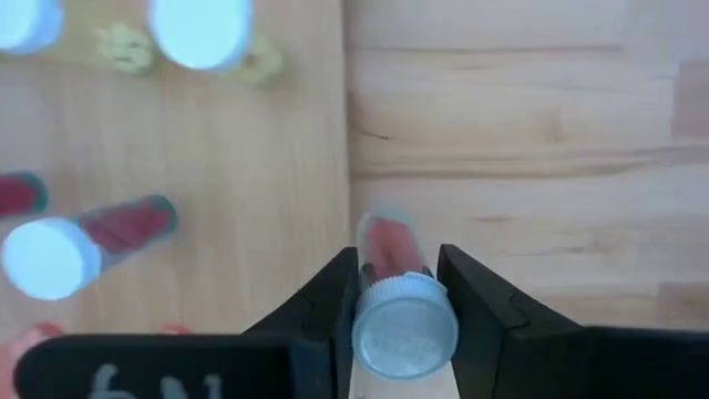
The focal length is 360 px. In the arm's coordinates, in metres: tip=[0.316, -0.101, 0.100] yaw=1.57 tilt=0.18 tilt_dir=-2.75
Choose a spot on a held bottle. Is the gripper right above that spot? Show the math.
Held bottle: at (398, 298)
Going straight down, the gripper lands at: (392, 261)
Error right in the image ≈ 0.001 m
Error up in the image ≈ 0.003 m
Image right, in the arm's axes = (cos(yaw), sin(yaw)) = (cos(1.57), sin(1.57)) = (0.001, 1.000)
Image up, in the arm's axes = (-sin(yaw), cos(yaw)) = (-1.000, 0.001)
Move = error right · image right + error up · image up = 0.001 · (0.001, 1.000) + 0.003 · (-1.000, 0.001) = (-0.003, 0.001) m
Target = tip + move = (0.316, -0.101) + (-0.003, 0.001) = (0.313, -0.100) m
Length of the move = √((-0.003)² + 0.001²) = 0.003 m
Lined up (within 0.02 m)? 0.003 < 0.02, so yes
